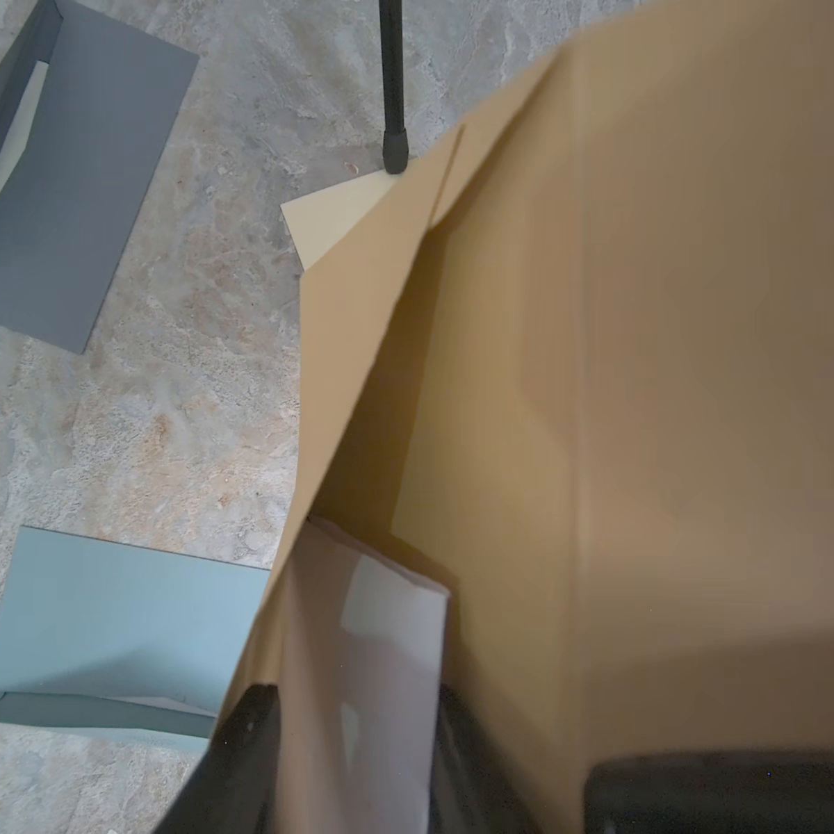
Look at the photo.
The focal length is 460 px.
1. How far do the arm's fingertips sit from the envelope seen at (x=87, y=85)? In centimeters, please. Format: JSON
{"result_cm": 39.6}
